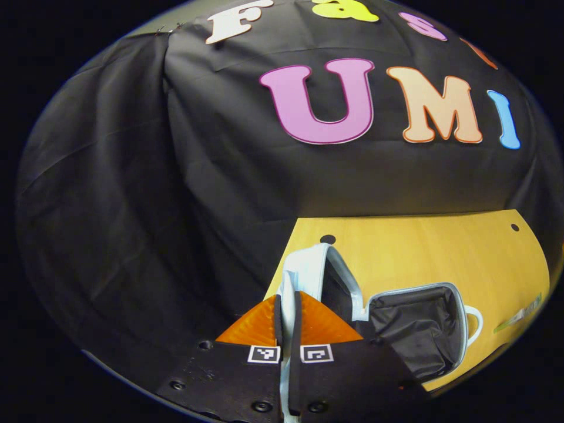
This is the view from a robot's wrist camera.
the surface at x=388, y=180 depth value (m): 0.530
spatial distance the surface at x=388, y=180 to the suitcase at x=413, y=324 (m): 0.481
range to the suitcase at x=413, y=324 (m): 0.267
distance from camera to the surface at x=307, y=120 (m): 0.477
